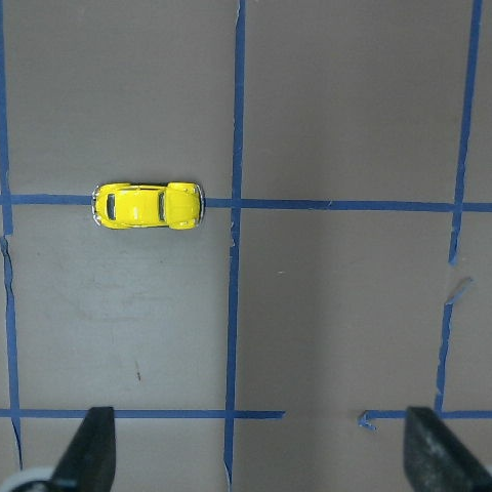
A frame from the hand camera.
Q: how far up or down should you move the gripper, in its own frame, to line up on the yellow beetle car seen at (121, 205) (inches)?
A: Up by 2.5 inches.
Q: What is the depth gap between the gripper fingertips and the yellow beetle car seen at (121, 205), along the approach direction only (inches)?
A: 12.4 inches.
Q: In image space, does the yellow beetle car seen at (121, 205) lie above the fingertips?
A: Yes.
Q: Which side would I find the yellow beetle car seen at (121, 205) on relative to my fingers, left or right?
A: Left.
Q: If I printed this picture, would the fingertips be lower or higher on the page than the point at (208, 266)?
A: Lower.
